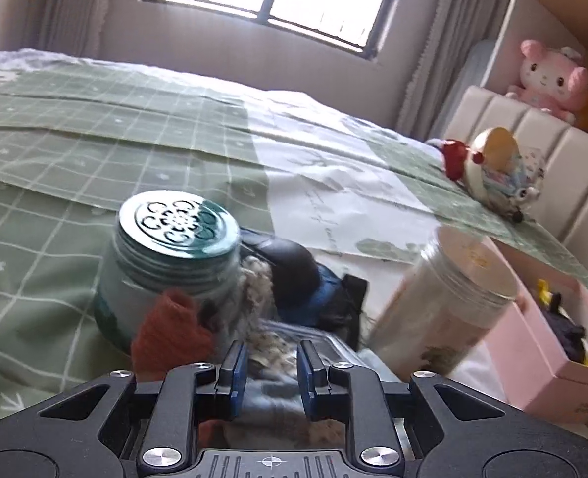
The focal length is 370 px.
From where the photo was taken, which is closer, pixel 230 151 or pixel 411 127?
pixel 230 151

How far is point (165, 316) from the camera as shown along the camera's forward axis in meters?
0.155

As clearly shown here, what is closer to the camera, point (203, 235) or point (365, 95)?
point (203, 235)

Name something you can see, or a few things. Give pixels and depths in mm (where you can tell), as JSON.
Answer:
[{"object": "green-lidded glass jar", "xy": [175, 250]}, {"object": "orange knitted cloth", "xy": [170, 334], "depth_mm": 156}, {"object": "socks", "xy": [274, 353], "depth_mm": 199}]

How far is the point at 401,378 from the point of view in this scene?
0.780 ft

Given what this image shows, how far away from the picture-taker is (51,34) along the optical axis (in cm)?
143.3

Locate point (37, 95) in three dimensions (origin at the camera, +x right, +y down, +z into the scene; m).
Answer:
(-0.462, -0.272, 0.523)

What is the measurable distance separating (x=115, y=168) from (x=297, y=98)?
0.858 m

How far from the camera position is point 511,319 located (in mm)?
292

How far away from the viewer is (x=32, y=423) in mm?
58

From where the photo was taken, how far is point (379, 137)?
41.24 inches

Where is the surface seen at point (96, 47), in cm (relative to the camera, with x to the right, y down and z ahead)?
(-102.7, -104.0, 158.0)

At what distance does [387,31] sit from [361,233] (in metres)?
1.972

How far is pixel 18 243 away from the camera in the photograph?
21.8cm

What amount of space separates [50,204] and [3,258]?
0.272 ft

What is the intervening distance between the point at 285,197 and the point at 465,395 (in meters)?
0.386

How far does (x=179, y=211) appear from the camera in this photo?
0.192 meters
